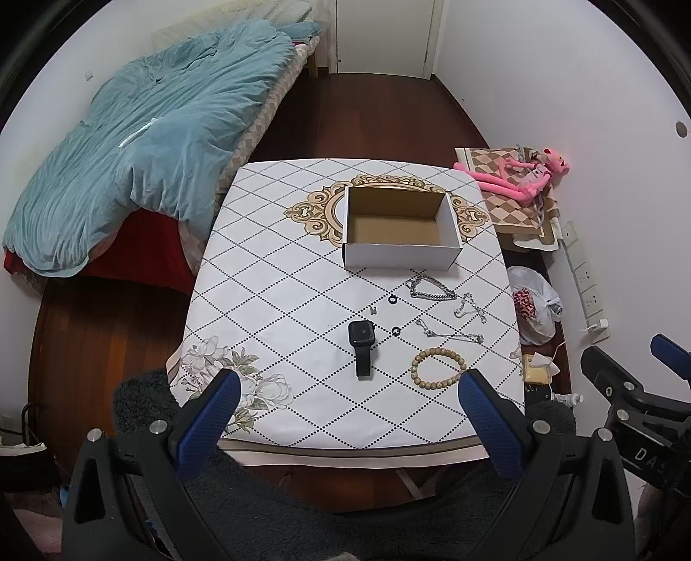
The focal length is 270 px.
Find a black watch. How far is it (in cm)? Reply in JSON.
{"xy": [362, 345], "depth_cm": 33.9}
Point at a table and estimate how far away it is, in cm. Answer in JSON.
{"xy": [277, 276], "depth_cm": 43.1}
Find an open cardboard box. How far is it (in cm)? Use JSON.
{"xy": [400, 228], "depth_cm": 47.1}
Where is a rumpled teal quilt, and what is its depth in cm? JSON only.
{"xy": [141, 155], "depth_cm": 35.3}
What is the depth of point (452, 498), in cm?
27.9
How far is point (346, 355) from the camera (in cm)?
37.9
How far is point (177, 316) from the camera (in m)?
0.85
